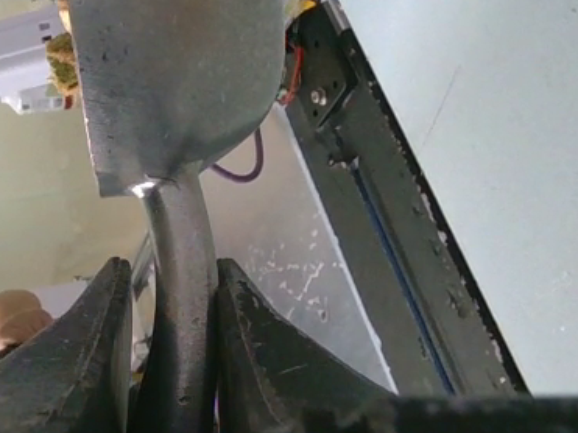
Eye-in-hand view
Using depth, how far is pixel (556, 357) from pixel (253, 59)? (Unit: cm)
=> Best guess: 34cm.
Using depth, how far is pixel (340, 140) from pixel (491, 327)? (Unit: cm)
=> Best guess: 19cm.
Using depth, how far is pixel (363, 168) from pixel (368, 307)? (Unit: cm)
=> Best guess: 11cm.
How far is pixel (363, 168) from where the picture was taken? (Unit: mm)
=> Pixel (363, 168) sits about 530mm away.
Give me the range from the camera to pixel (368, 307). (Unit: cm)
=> Approximately 56cm.
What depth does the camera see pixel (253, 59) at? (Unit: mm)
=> It's about 119mm away.
